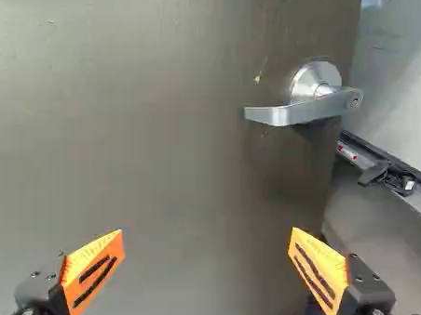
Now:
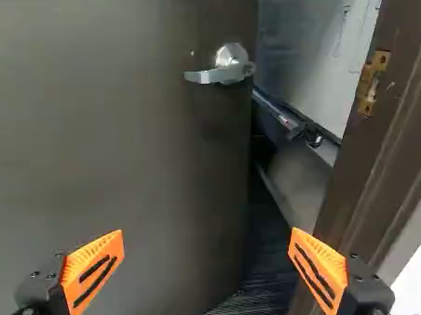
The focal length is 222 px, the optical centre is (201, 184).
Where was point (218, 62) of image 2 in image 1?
[295, 90]
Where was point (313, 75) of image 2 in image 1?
[396, 101]
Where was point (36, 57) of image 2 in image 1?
[19, 91]
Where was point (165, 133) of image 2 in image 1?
[210, 193]
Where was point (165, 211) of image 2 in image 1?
[202, 293]
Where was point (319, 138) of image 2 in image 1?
[410, 184]
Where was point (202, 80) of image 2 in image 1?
[274, 121]
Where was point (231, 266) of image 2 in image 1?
out of view
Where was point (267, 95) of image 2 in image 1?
hidden
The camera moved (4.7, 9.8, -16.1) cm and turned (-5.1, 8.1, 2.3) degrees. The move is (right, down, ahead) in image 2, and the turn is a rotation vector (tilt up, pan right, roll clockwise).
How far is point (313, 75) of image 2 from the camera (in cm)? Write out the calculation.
In image 1: (396, 101)
Lens distortion: too large to triangulate
Estimated depth: about 90.2 cm
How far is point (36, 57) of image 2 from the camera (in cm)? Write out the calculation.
In image 1: (19, 91)
Lens distortion: small
Corrected for the turn = (19, 91) rotated by (5.1, -8.1, -2.3) degrees = (-57, 60)
Shift in x = -57 - 36 = -93 px
Pixels from centre = -57 - 201 = -258 px
Depth = (focal length * move right - pixels from centre * move ahead) / shift = (222 * 4.7 - (-258) * (-16.1)) / (-93) = (1043.4 - 4153.8) / (-93) = -3110.4 / (-93) = 33.4 cm
